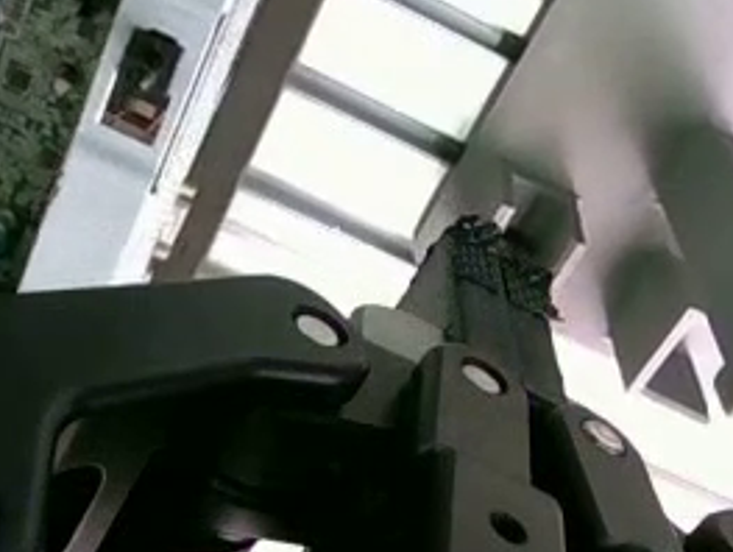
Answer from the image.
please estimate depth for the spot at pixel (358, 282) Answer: 40.1 centimeters
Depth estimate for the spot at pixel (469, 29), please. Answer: 35.8 centimeters
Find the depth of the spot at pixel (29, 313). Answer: 9.6 centimeters
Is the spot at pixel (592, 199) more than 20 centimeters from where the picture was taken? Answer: yes
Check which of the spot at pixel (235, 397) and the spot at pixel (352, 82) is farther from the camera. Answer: the spot at pixel (352, 82)
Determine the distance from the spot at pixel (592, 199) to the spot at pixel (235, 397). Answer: 28.9 centimeters
